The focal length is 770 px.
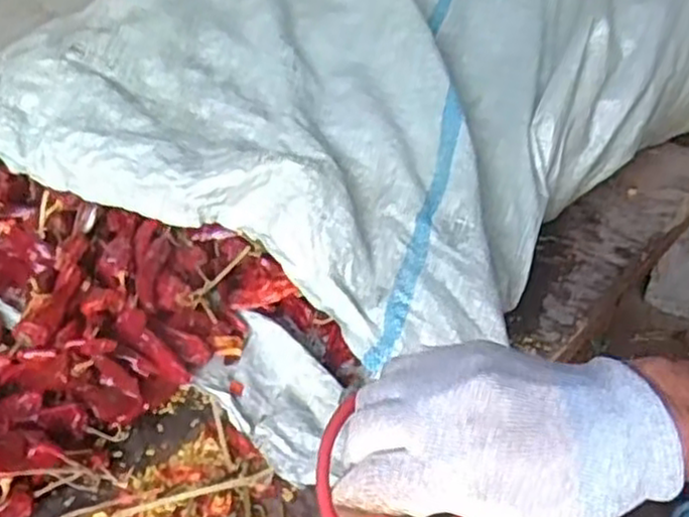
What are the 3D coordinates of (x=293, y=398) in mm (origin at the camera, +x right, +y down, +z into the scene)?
(-43, 119, 645)

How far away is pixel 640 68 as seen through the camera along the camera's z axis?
904 millimetres

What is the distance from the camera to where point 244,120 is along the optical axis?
812mm

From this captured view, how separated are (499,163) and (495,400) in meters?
0.584

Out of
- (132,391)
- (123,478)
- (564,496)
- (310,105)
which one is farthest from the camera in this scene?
(310,105)

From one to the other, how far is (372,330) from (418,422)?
0.395m

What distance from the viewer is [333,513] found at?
0.285 m

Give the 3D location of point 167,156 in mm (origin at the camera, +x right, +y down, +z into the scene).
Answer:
(-167, -94, 740)

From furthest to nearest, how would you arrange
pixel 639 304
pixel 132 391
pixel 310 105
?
1. pixel 639 304
2. pixel 310 105
3. pixel 132 391

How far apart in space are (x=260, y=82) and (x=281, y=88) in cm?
3.6

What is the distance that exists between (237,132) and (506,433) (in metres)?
0.588

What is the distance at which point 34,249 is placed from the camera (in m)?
0.754

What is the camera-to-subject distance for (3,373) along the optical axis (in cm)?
61.4

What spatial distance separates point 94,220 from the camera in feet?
2.490

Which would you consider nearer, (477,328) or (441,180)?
(477,328)

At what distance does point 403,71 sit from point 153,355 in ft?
1.370

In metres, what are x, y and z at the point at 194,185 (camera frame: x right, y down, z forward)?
(-0.136, -0.064, 0.707)

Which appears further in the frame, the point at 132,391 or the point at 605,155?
the point at 605,155

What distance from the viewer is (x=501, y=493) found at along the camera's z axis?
0.272 metres

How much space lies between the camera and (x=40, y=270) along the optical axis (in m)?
0.756

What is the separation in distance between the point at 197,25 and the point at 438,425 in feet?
2.563

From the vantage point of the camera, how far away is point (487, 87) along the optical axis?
86.7 cm

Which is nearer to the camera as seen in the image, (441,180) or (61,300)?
(61,300)
